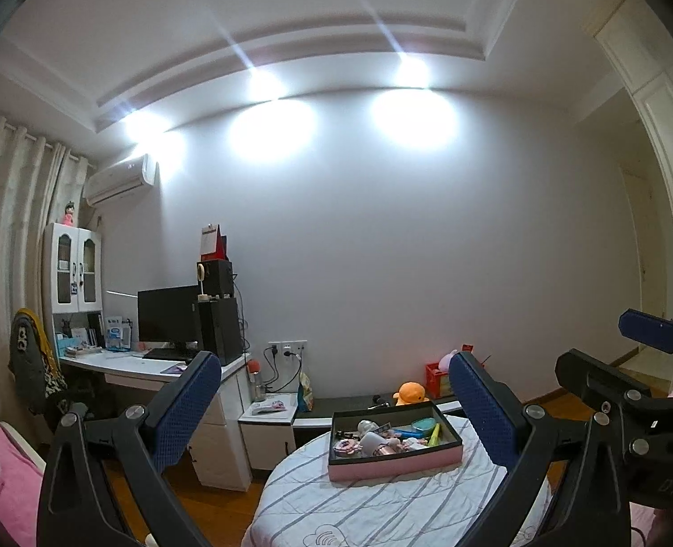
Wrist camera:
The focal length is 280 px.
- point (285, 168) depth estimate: 1.7 metres
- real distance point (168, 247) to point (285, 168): 1.0 metres
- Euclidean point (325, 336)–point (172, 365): 1.0 metres
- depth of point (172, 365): 1.3 metres
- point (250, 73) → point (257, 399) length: 2.1 metres
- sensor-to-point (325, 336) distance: 1.7 metres
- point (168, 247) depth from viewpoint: 1.7 metres
